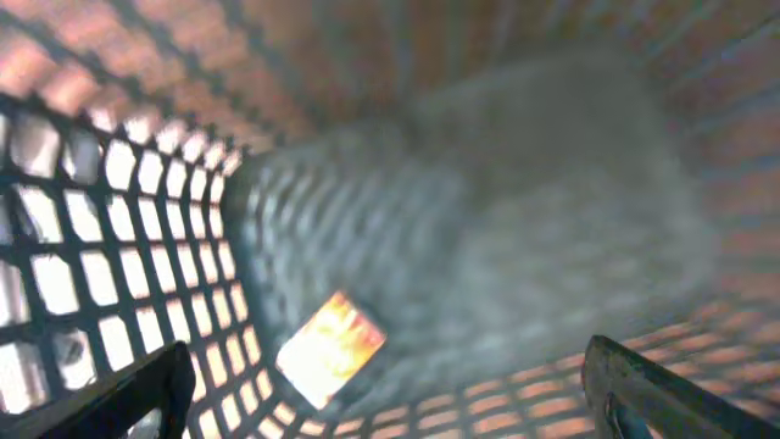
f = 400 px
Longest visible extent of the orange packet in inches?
3.1
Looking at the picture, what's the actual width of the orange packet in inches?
2.1
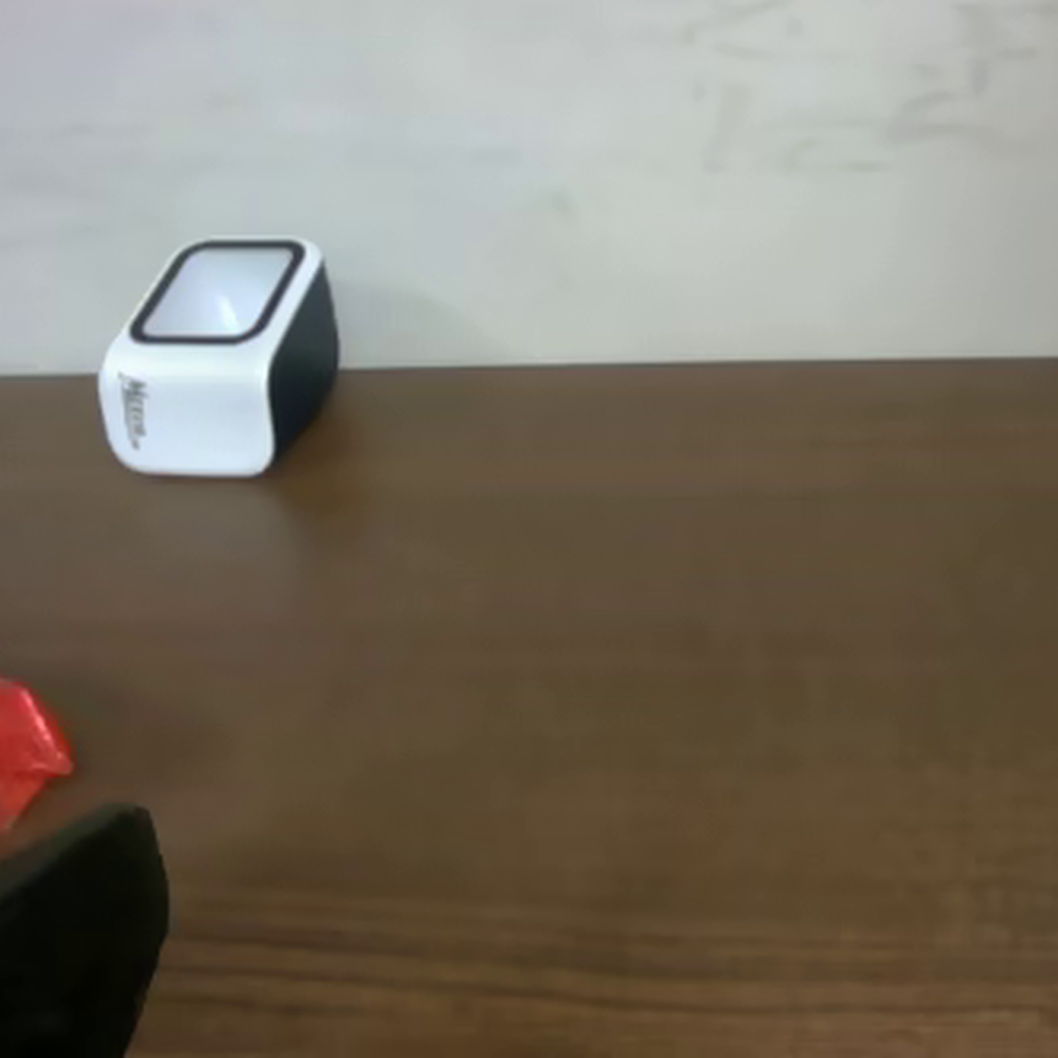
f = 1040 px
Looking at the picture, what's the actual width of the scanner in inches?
4.8
